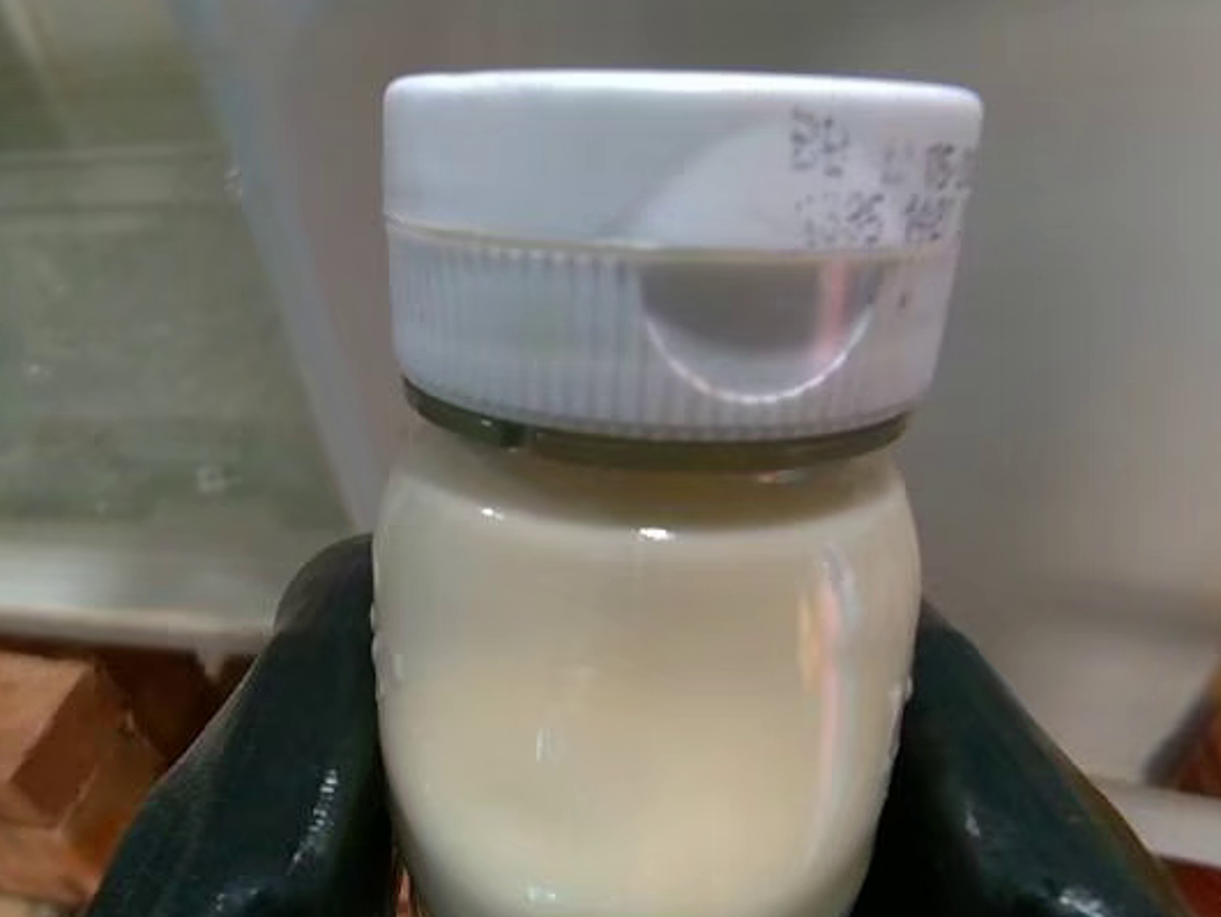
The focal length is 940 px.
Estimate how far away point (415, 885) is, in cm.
6.5
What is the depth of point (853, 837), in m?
0.063
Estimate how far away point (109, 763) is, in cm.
65.5
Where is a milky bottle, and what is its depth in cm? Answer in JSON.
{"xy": [662, 798], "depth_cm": 5.9}
